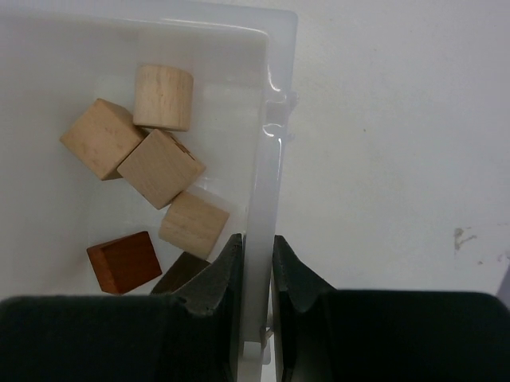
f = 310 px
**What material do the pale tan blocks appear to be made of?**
Wood

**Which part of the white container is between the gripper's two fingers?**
Its side wall or rim

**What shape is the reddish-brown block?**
It is shaped like a cube.

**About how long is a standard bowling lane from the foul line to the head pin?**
About 18 metres (60 feet)

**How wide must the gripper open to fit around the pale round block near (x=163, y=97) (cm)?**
3 cm

